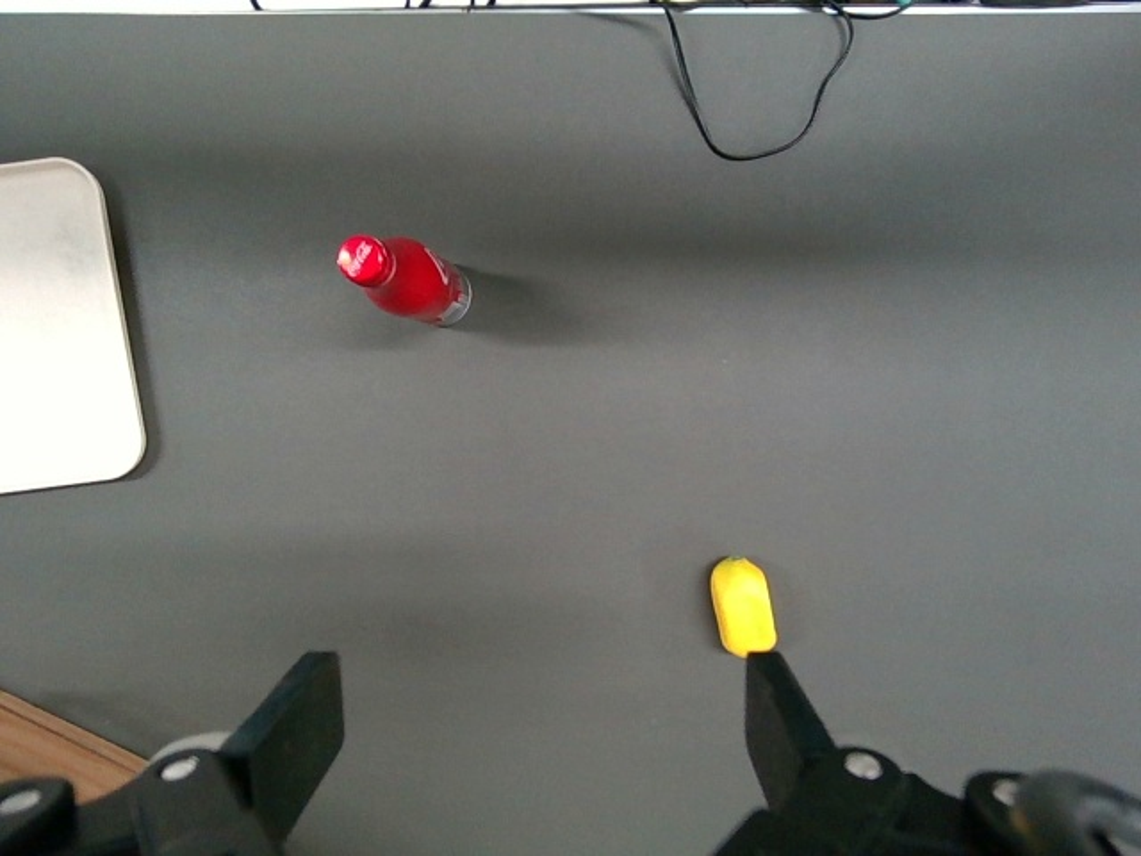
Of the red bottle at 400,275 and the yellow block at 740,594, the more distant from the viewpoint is the yellow block.
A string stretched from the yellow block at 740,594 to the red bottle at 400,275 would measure 14.4 in.
